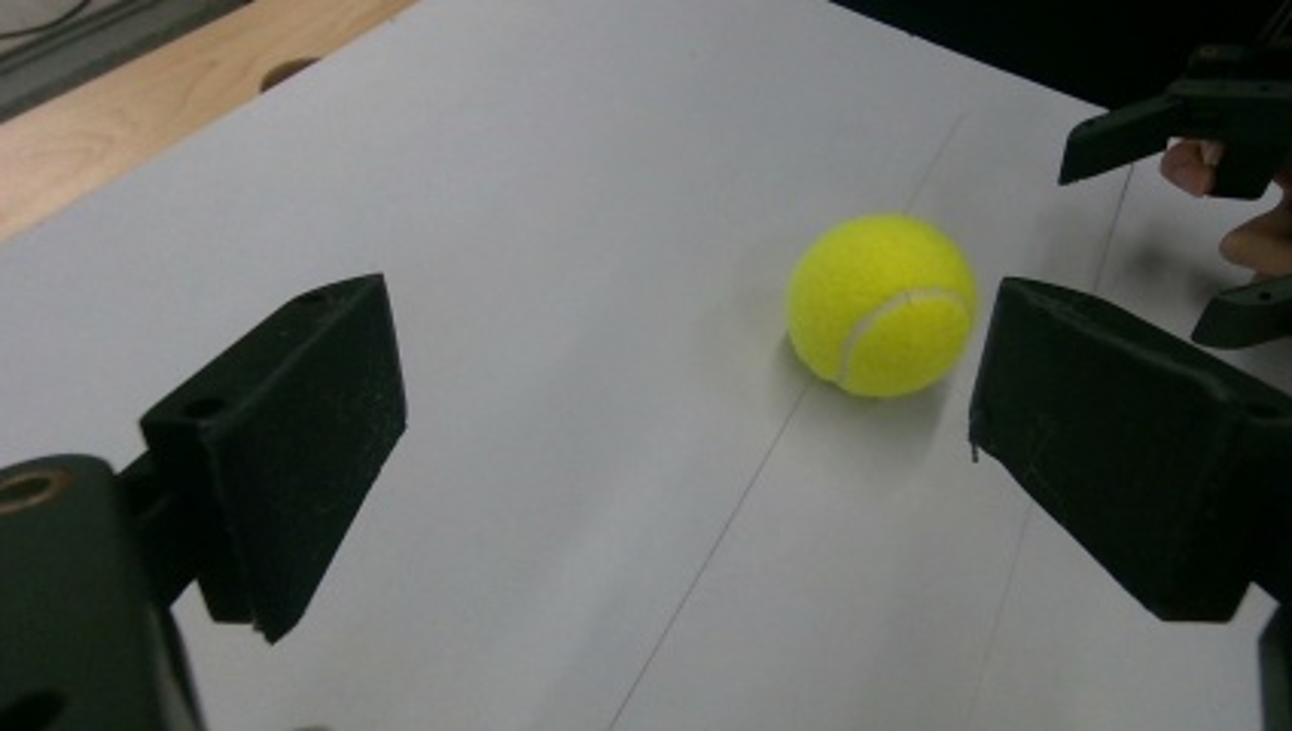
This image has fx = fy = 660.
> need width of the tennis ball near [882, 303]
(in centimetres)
about 6.3 cm
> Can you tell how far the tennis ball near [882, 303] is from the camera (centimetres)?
about 21.6 cm
